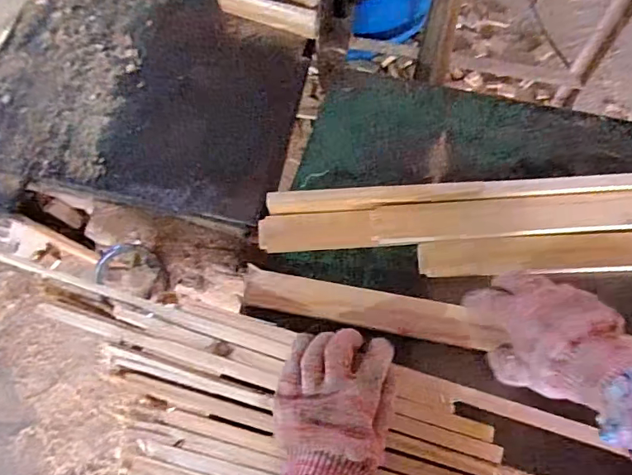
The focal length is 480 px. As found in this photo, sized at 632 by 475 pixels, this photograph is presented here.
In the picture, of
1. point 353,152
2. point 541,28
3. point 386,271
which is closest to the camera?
point 386,271

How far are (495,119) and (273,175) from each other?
28.1cm

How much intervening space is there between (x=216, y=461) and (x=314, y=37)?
506mm

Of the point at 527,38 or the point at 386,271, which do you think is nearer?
the point at 386,271

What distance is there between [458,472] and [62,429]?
45.20 inches

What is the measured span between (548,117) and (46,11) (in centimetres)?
66.9

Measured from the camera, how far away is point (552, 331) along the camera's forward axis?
1.308 ft

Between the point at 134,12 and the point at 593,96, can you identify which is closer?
the point at 134,12

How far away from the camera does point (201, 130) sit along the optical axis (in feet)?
2.023

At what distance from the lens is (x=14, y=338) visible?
131.3 centimetres

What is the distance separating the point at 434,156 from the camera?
0.583 m

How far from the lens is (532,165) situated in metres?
0.581

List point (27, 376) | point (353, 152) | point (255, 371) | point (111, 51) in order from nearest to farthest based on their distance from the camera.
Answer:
point (255, 371)
point (353, 152)
point (111, 51)
point (27, 376)

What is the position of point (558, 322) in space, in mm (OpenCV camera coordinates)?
(207, 72, 402)

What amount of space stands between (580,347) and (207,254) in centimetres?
43.6

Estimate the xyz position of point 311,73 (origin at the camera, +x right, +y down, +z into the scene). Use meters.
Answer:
(-0.005, -0.206, 0.628)

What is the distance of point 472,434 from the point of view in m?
0.438

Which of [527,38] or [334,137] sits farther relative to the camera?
[527,38]

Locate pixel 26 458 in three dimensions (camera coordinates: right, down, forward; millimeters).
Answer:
(-727, 557, 1221)

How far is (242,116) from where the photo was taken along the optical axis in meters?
0.619

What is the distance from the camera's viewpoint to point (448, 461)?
43.1 cm

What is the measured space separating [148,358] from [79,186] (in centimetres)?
25.3

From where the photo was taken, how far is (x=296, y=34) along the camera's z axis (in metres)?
0.634
